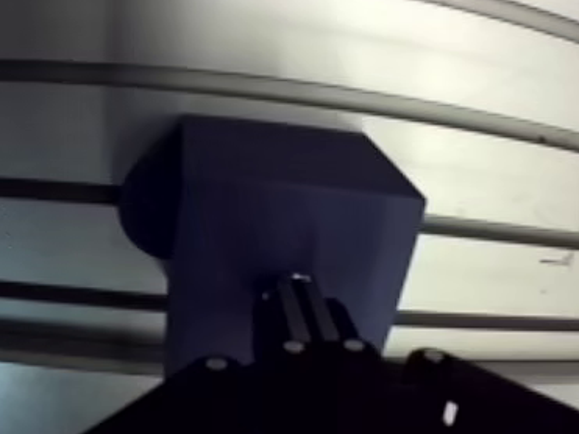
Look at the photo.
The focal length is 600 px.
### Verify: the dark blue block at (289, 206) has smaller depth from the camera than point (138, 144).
Yes.

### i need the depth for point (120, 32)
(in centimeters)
21.0 centimeters.

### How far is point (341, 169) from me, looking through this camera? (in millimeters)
192 millimeters.

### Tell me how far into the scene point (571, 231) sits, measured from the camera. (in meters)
0.288 meters.

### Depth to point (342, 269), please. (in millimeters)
186 millimeters.

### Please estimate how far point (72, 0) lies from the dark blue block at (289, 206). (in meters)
0.114 meters.

